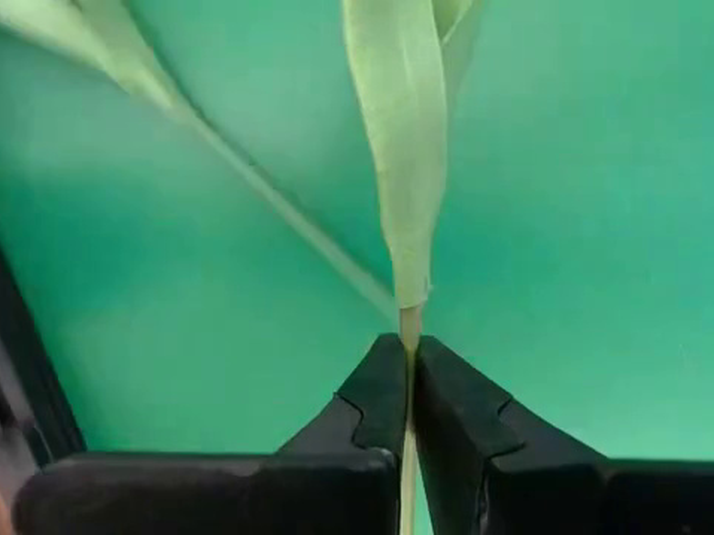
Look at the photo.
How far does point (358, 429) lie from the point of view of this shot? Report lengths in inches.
The camera is 2.5 inches from point (358, 429).
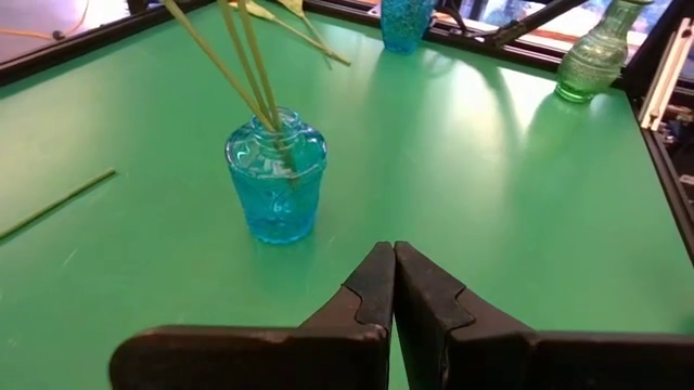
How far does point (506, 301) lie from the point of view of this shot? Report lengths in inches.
The camera is 10.5 inches from point (506, 301).
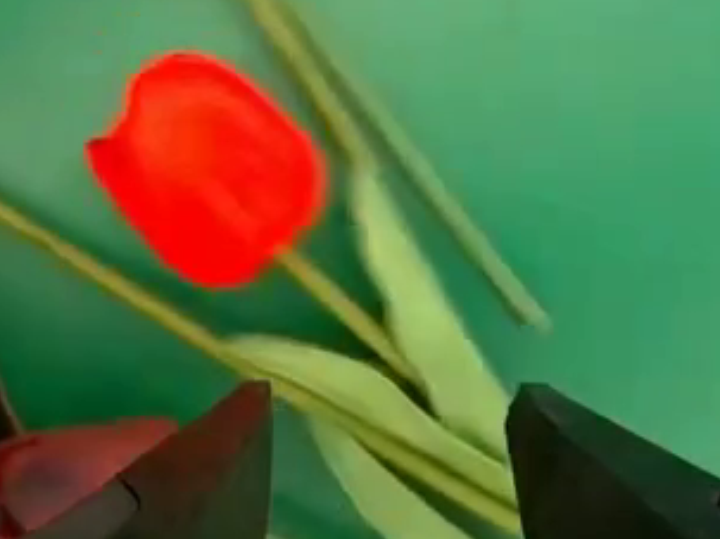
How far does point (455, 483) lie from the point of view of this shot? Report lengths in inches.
The camera is 6.7 inches from point (455, 483).
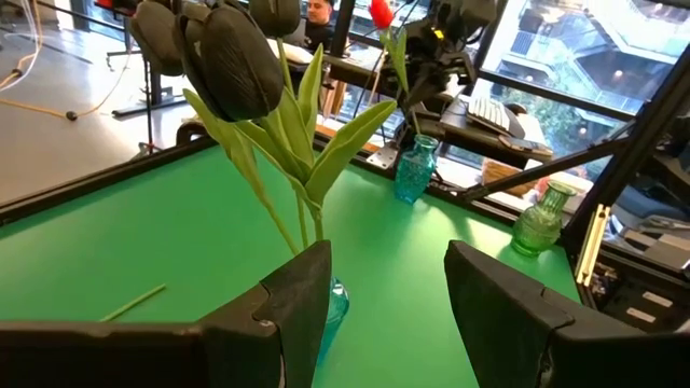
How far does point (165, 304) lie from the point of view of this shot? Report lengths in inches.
The camera is 14.8 inches from point (165, 304).
